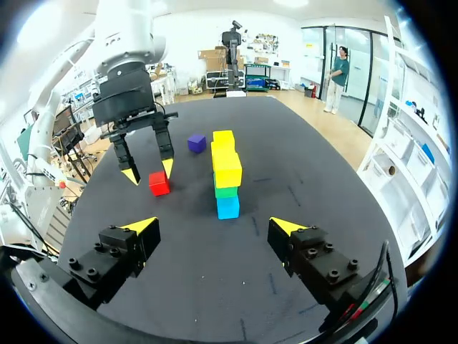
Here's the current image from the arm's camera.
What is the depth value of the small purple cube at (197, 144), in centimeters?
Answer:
32.7 cm
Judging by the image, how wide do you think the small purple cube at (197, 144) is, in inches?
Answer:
1.7 in
